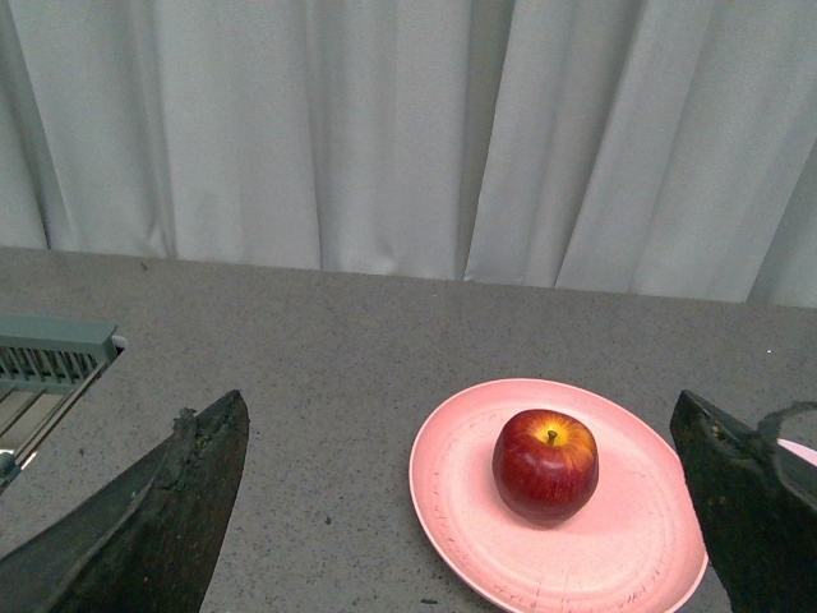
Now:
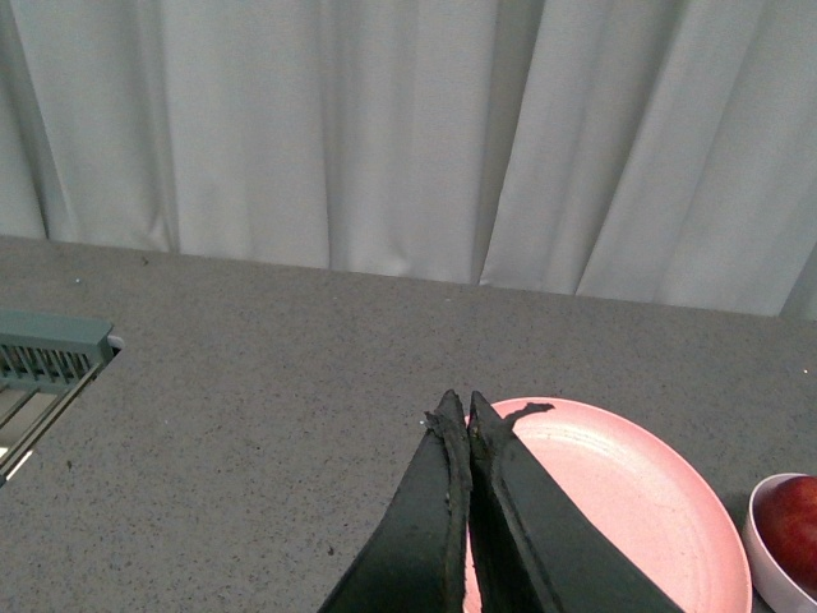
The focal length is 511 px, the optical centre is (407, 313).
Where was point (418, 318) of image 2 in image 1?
[405, 312]
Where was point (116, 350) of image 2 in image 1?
[120, 349]
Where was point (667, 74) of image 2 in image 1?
[628, 78]
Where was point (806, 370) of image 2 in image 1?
[769, 350]
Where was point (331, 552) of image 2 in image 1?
[328, 521]
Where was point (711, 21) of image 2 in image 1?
[665, 29]
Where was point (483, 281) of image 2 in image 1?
[467, 277]
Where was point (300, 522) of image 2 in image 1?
[299, 497]
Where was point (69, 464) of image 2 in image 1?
[81, 451]
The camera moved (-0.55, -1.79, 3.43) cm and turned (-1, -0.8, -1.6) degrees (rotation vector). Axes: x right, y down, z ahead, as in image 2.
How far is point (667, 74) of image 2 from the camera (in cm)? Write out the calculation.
Same point in image 1: (628, 78)
Lens distortion: small
Without the rotation = (628, 78) rotated by (1, 0.8, 1.6) degrees = (645, 72)
Shift in x = 645 - 667 = -22 px
Pixels from centre = 645 - 407 = 238 px
Depth = (focal length * move right - pixels from centre * move ahead) / shift = (511 * (-0.55) - 238 * 3.43) / (-22) = (-281.05 - 816.34) / (-22) = -1097.39 / (-22) = 49.9 cm
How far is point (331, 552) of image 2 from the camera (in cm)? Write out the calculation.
Same point in image 1: (328, 521)
Lens distortion: small
Without the rotation = (328, 521) rotated by (1, 0.8, 1.6) degrees = (330, 508)
Shift in y = 508 - 552 = -44 px
Pixels from centre = 508 - 313 = 195 px
Depth = (focal length * move down - pixels from centre * move ahead) / shift = (511 * (-1.79) - 195 * 3.43) / (-44) = (-914.69 - 668.85) / (-44) = -1583.54 / (-44) = 36.0 cm
